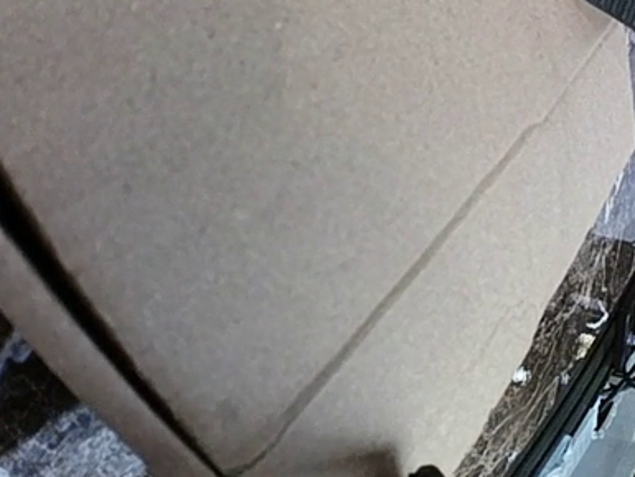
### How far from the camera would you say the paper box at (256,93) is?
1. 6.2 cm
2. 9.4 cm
1

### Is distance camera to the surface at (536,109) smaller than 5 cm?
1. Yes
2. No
2

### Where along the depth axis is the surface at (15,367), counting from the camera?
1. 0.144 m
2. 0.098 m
2

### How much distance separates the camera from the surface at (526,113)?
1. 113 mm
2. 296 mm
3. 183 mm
1

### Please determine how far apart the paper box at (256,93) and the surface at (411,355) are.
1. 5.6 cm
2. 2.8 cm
1

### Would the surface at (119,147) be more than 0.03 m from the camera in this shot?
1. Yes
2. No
1

